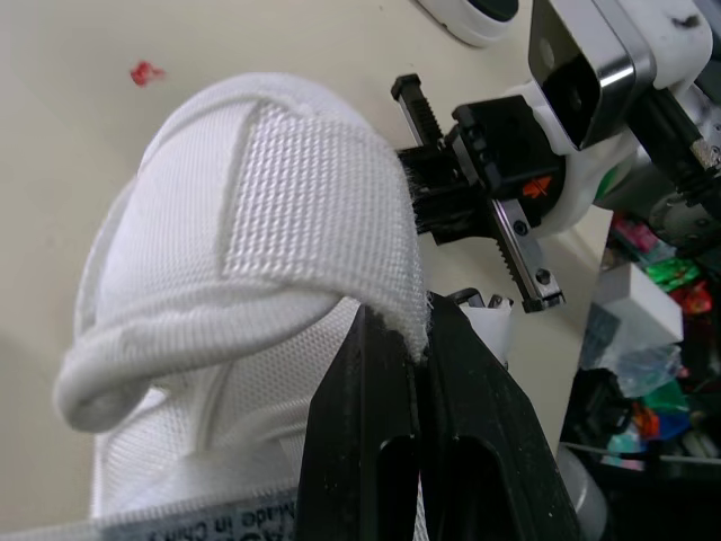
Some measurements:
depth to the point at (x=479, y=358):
7cm.
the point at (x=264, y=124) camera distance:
7cm.
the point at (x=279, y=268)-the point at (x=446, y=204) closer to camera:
The point at (x=279, y=268).
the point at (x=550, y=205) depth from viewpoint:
19cm.
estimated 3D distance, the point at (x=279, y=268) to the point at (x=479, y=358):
3cm.
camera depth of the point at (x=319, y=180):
7cm.
